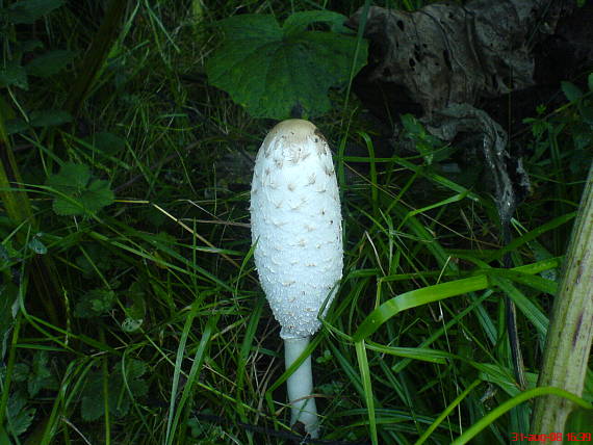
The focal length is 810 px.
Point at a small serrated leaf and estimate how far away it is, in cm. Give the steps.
Pixel: (78, 191)
Edge pixels: (46, 182), (112, 201)
Span in the image = √((112 - 46)² + (201 - 182)²) = 69 px
Actual span ≈ 4.9 cm
Distance from the camera = focal length × actual span / span in the image = 810 × 4.9 / 69 = 57.5 cm
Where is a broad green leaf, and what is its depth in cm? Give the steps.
Pixel: (283, 63)
Edge pixels: (206, 68), (364, 59)
Span in the image = √((364 - 206)² + (68 - 59)²) = 158 px
Actual span ≈ 11.1 cm
Distance from the camera = focal length × actual span / span in the image = 810 × 11.1 / 158 = 56.9 cm
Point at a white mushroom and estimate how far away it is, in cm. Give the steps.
Pixel: (298, 244)
Edge pixels: (291, 120), (310, 435)
Span in the image = √((310 - 291)² + (435 - 120)²) = 316 px
Actual span ≈ 18.8 cm
Distance from the camera = focal length × actual span / span in the image = 810 × 18.8 / 316 = 48.2 cm
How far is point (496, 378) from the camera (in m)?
0.478
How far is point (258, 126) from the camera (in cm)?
69.0
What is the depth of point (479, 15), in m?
0.615
